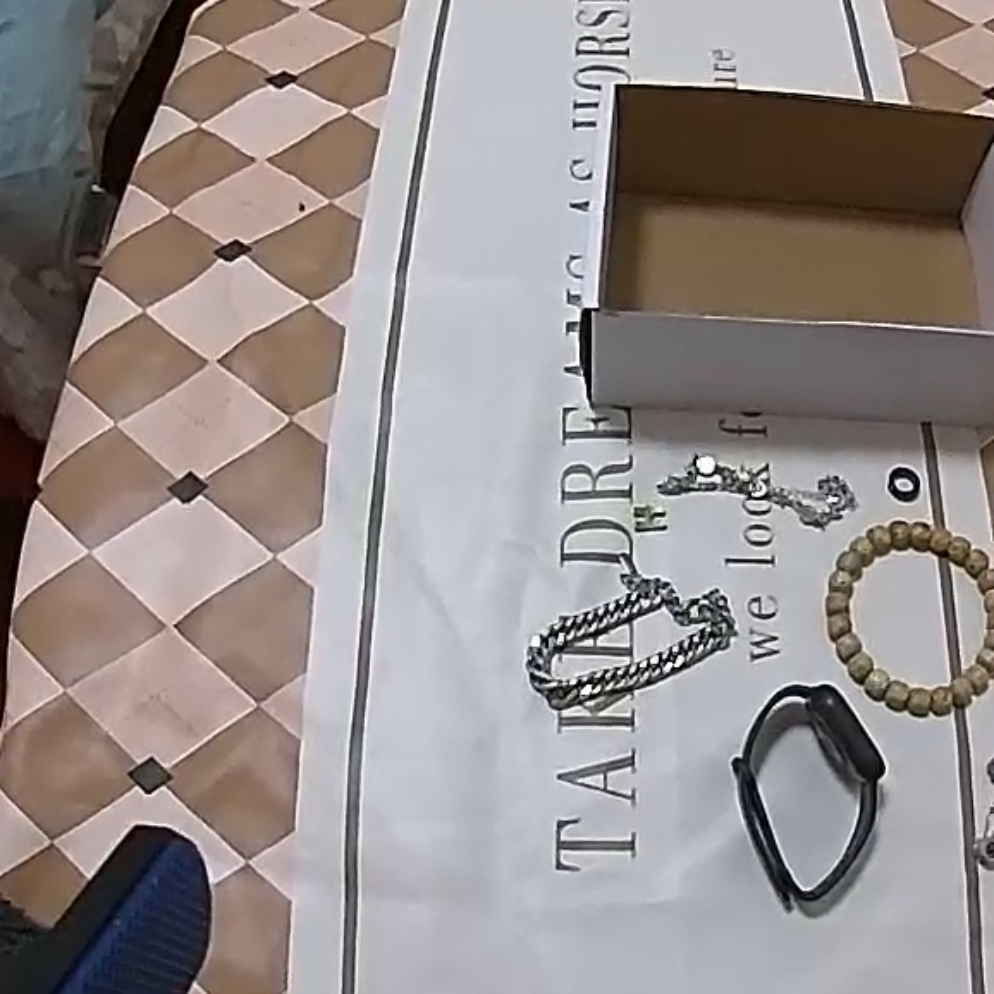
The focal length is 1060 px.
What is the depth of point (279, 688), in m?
0.378
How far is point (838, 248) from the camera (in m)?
0.463
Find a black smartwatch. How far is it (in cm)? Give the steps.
Position in the image: (821, 705)
Edges: (767, 701), (852, 872)
Size in pixels = sqrt((852 - 767)^2 + (872 - 701)^2) = 191 px
Actual size ≈ 7.0 cm
Depth = focal length * actual size / size in pixels = 1060 * 7.0 / 191 = 38.8 cm
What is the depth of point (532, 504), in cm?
41.1
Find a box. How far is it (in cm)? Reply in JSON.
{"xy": [783, 255], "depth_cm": 46.1}
